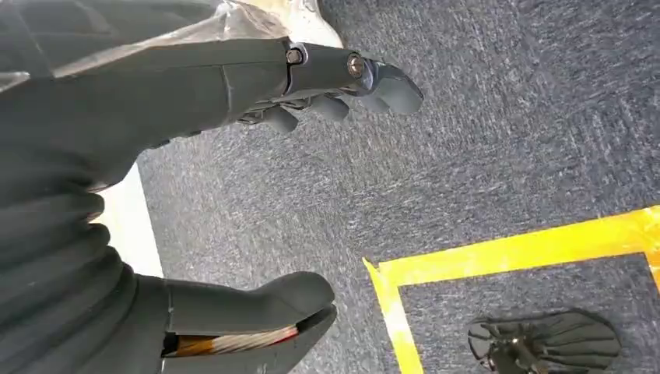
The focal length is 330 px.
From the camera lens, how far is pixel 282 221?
3.180 feet

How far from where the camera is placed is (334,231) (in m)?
0.854

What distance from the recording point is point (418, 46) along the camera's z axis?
654 millimetres

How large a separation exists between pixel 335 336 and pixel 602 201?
0.685m

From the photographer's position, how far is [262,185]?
1.005 meters

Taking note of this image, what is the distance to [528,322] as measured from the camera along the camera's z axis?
0.583 m

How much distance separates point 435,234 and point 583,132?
0.308m

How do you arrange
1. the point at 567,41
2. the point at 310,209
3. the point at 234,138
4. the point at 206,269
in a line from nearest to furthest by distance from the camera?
the point at 567,41 < the point at 310,209 < the point at 234,138 < the point at 206,269

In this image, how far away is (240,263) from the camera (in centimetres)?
112.6

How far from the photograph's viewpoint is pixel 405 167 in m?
0.706

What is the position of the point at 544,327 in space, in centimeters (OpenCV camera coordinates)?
(35.9, 23.9, 56.8)

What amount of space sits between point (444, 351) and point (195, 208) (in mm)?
974

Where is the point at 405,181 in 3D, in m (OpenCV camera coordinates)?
(0.149, -0.016, 0.710)

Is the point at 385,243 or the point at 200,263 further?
the point at 200,263

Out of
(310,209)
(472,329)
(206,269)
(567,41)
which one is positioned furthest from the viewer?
(206,269)

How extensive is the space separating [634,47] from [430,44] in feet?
1.008

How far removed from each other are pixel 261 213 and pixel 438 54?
668 millimetres

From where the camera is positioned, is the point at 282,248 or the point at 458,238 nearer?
the point at 458,238

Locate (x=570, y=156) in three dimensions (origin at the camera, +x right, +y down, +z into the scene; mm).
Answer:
(375, -52, 527)

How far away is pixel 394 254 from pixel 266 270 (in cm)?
46.9

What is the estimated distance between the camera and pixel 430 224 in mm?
688

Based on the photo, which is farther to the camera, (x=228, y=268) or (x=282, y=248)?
(x=228, y=268)

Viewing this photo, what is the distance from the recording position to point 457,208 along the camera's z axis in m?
0.649
